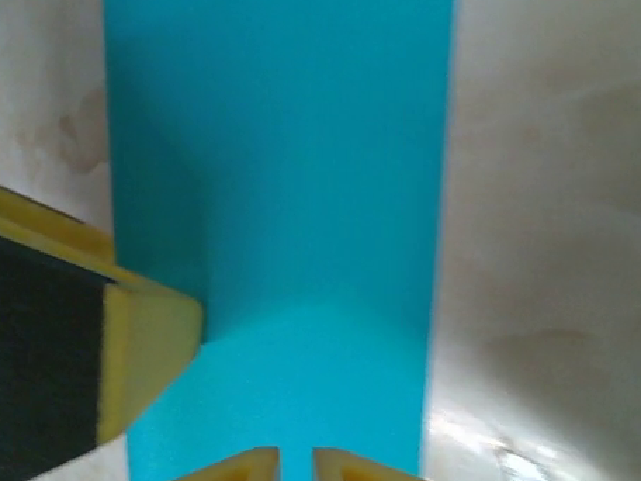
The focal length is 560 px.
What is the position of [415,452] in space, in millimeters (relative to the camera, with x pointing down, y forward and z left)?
(46, 120, -21)

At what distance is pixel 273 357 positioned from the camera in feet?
0.464

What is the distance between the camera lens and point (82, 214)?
7.59 inches

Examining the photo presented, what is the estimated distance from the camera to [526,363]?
10.3cm

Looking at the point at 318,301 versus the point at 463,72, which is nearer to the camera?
the point at 463,72

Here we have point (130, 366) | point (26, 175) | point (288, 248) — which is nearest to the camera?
point (130, 366)

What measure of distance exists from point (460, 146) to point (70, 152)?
0.144 m

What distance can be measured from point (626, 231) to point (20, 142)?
21.3cm

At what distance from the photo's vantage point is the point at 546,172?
0.316ft

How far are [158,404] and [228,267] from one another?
6.0cm

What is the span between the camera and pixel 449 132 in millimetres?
106

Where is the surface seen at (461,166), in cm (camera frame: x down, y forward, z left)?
(-1.4, 10.6, -2.6)

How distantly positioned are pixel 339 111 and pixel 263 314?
2.14 inches

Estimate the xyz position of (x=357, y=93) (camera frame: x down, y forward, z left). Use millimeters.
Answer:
(-30, 117, -8)

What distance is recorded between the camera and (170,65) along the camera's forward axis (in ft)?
0.495

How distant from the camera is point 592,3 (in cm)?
8.9

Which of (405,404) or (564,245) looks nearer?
(564,245)

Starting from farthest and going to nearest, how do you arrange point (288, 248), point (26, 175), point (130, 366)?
1. point (26, 175)
2. point (288, 248)
3. point (130, 366)

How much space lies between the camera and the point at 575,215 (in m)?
0.094

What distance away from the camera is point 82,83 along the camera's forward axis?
182 mm

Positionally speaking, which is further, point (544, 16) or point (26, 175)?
point (26, 175)

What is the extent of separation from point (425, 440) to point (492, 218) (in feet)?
0.164
